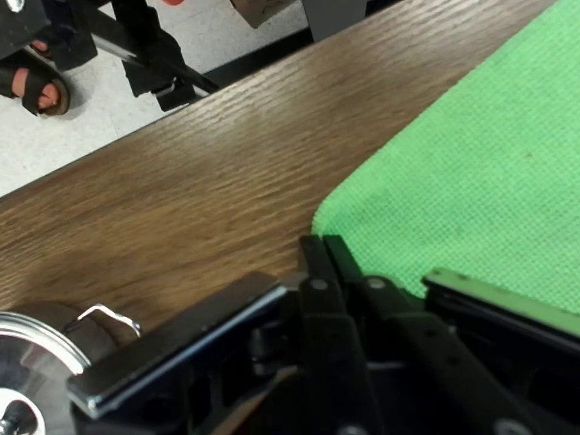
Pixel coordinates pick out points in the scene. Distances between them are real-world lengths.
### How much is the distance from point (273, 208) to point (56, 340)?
10.9 centimetres.

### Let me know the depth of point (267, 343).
11.5 centimetres.

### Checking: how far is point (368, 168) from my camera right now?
17.1 centimetres.

